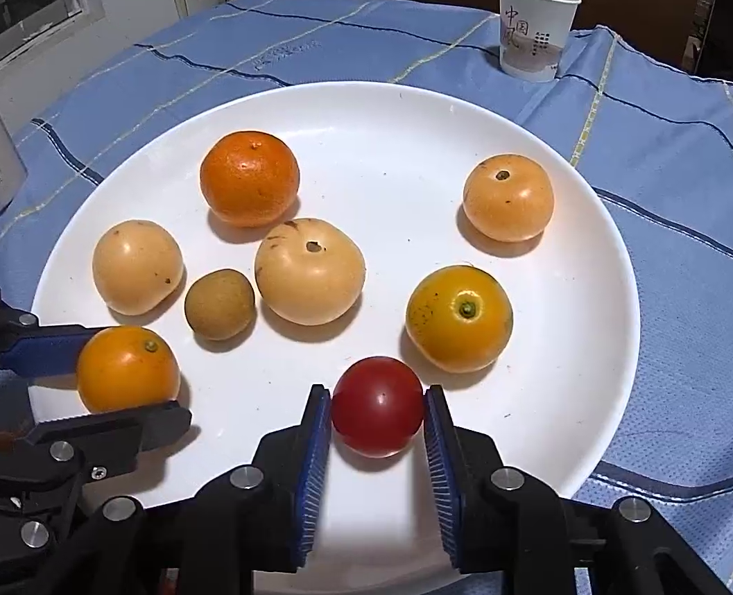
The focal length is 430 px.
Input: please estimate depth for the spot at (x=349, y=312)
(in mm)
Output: Measured from the camera, the spot at (x=349, y=312) is 174 millimeters away.
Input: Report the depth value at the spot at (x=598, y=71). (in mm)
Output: The spot at (x=598, y=71) sits 332 millimeters from the camera.
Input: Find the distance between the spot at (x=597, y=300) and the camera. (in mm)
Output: The spot at (x=597, y=300) has a depth from the camera of 149 millimeters.
